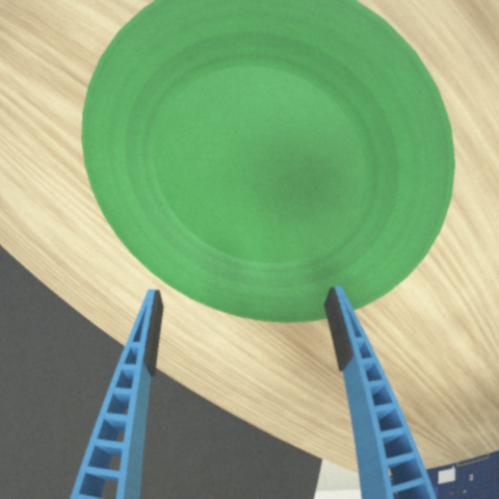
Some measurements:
Query: Fingertips to the plate at 268,152: how far?
[A] 2in [B] 4in
Result: B
Query: Tool tip moves 15in along its heading. Still short of the surface at 55,268 afterwards?
[A] Yes [B] No
Result: B
Query: Please report the distance between the lens and the surface at 236,211.
[A] 5in [B] 9in [C] 3in [D] 16in
Result: B
